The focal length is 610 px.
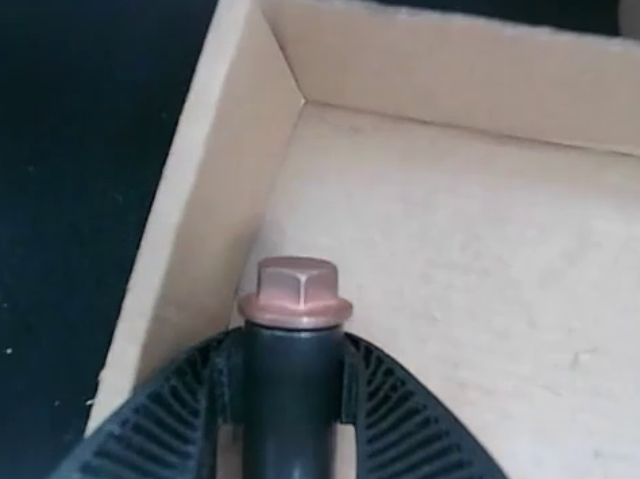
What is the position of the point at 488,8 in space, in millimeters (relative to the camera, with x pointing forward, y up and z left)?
(161, 60, -44)

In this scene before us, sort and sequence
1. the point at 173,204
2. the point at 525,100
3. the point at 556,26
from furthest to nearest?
the point at 556,26 > the point at 525,100 > the point at 173,204

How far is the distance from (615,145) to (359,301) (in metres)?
0.068

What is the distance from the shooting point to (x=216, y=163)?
0.119 meters

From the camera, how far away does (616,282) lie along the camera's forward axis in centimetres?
13.5

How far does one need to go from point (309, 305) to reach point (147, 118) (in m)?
0.080

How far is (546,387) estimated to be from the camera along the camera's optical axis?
0.131 meters

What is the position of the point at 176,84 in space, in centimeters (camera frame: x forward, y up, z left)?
(16.6, 4.2, 3.9)

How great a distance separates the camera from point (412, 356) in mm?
136

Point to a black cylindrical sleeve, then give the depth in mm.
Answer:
[290, 435], 115 mm

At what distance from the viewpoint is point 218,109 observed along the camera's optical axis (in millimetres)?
116

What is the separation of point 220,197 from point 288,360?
0.035 meters

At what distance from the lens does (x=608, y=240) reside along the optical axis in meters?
0.138

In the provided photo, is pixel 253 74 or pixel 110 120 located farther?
pixel 110 120

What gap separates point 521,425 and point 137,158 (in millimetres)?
114

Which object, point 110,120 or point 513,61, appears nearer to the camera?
point 513,61

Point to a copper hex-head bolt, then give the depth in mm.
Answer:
(296, 292), 114 mm

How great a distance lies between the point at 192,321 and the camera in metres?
0.122

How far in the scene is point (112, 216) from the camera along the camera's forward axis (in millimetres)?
157

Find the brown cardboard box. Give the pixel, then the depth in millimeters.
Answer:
(485, 66), 123 millimeters
